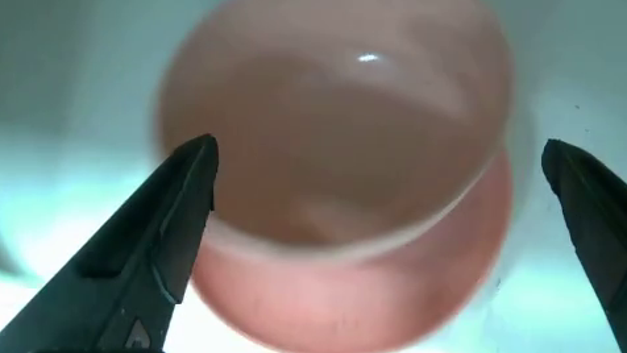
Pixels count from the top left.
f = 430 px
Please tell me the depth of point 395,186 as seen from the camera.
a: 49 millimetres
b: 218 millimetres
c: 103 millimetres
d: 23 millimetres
b
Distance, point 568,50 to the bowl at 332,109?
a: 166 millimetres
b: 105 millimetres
a
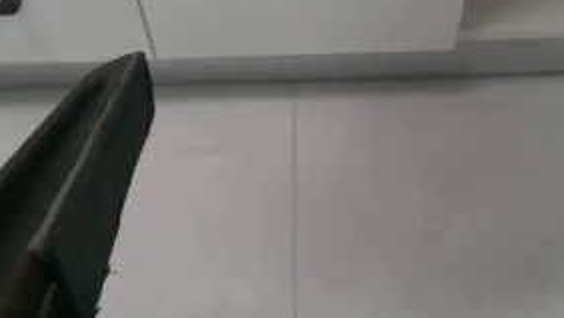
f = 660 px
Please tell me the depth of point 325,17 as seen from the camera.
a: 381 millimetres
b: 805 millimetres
b
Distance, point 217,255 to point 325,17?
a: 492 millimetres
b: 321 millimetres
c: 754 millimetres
b
